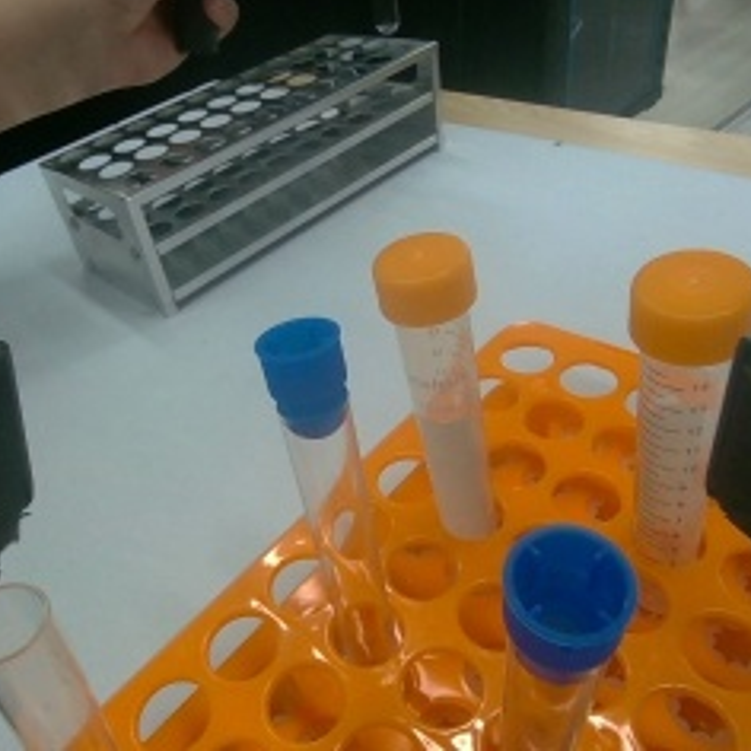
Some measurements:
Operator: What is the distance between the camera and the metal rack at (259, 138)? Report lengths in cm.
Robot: Somewhere near 38 centimeters.
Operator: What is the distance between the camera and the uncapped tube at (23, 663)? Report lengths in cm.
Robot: Somewhere near 11 centimeters.
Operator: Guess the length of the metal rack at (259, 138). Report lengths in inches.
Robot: About 10 inches.
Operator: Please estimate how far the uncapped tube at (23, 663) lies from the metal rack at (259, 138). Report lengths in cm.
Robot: 33 centimeters
